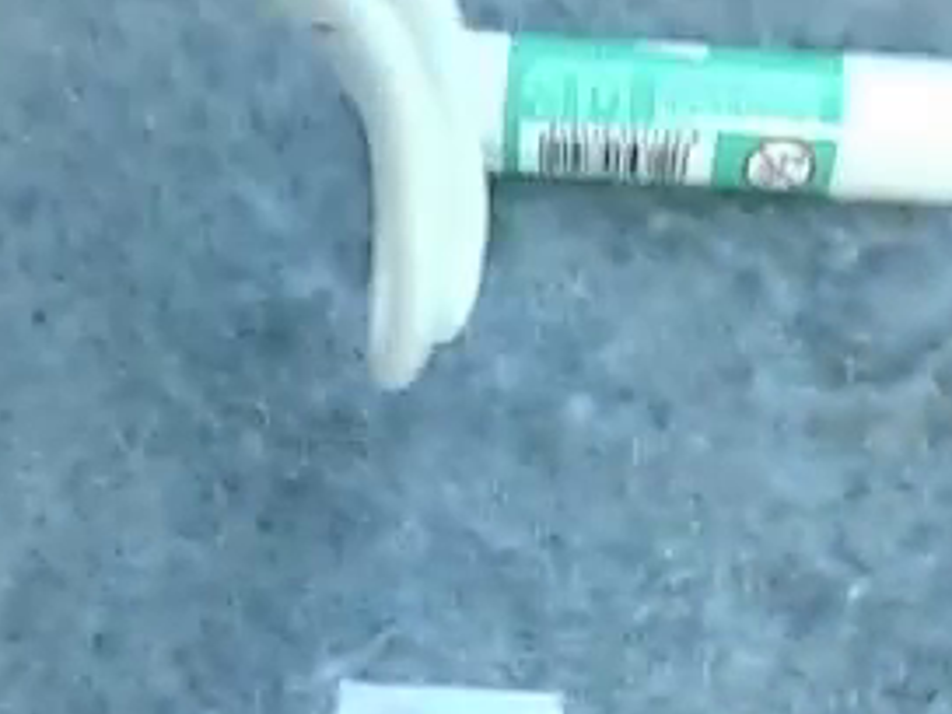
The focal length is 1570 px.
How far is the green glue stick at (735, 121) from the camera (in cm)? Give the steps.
True size: about 2.0 cm
Endpoints: (732, 192), (740, 48)
Apparent size = sqrt((740 - 732)^2 + (192 - 48)^2) = 144 px
Depth = focal length * true size / apparent size = 1570 * 2.0 / 144 = 21.8 cm
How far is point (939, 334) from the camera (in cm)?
23.1
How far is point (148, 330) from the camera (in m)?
0.228
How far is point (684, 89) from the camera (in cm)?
21.9
